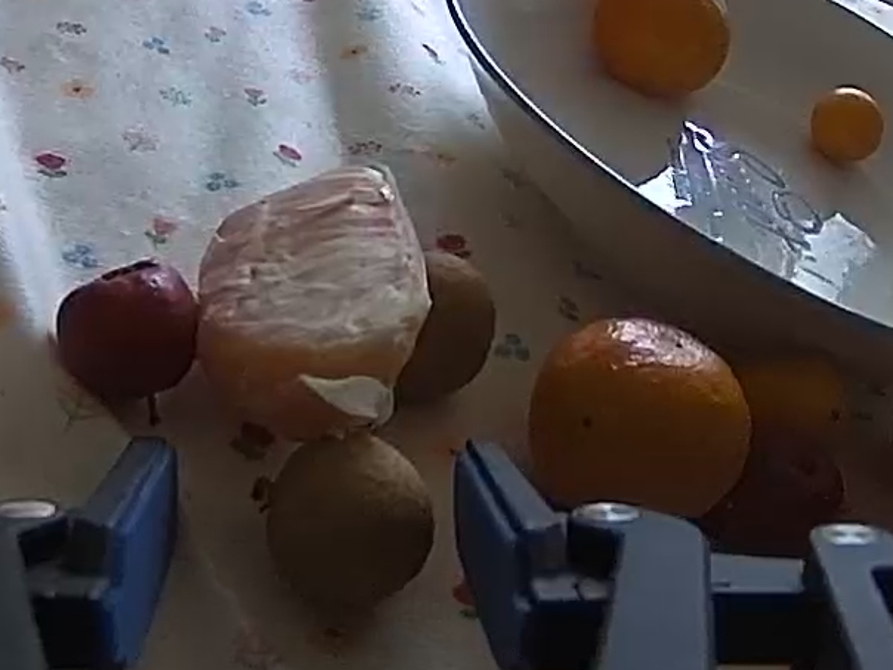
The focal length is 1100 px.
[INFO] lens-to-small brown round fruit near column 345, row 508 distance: 15.2 centimeters.
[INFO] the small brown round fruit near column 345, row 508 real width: 2.4 centimeters.
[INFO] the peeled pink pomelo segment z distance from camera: 17.6 centimeters.
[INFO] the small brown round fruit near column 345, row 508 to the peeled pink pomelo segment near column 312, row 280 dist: 4.0 centimeters.
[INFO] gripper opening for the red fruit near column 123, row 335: 2.3 centimeters.
